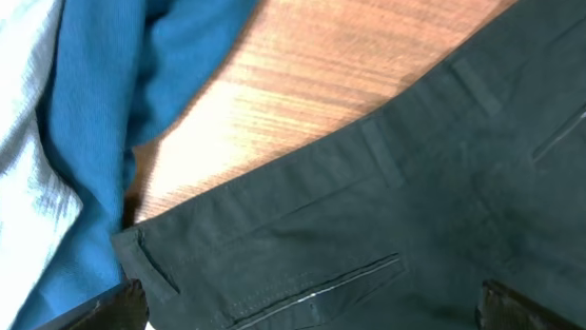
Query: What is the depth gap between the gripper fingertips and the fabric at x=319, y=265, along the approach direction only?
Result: 115 mm
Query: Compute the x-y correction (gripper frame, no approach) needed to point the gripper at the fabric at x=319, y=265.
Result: 4 mm right, 88 mm down
